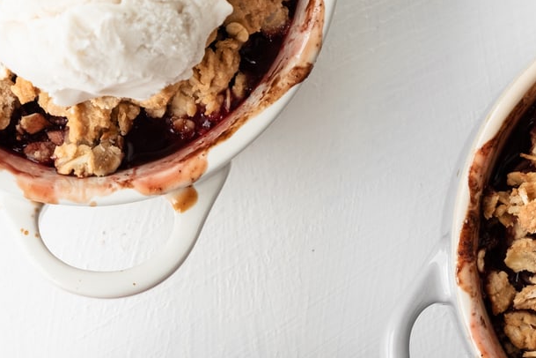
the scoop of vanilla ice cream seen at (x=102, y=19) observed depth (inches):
12
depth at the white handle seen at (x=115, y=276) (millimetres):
328
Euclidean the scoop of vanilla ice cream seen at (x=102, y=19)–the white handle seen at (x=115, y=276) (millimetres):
53
